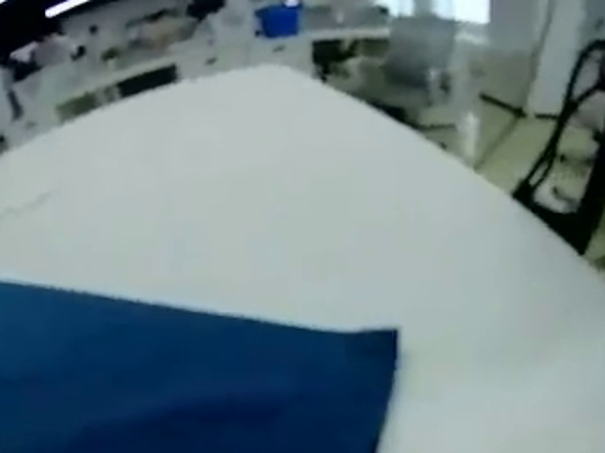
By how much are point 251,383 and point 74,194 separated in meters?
0.336

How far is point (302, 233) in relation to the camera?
23.7cm

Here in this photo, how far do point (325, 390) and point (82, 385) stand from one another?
121 mm

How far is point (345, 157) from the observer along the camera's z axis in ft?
1.064

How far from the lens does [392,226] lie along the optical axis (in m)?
0.233

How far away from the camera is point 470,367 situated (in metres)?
0.143

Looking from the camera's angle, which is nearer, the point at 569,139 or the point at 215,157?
the point at 215,157

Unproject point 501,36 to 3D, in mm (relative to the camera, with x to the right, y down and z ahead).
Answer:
(1640, -1766, 2703)

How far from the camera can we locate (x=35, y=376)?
0.160 metres

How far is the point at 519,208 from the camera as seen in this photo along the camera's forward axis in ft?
0.794

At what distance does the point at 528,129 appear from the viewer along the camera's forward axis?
9.100 ft

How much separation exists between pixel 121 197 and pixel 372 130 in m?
0.251

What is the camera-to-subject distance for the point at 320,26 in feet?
8.067

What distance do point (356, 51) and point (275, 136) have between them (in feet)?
9.134

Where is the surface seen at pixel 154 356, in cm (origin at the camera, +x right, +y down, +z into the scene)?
(-7.2, 5.9, 16.5)

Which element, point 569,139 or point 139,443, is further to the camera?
point 569,139

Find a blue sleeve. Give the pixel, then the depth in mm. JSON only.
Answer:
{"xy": [152, 392], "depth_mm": 146}

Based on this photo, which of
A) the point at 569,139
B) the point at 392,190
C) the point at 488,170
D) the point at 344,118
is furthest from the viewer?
the point at 569,139
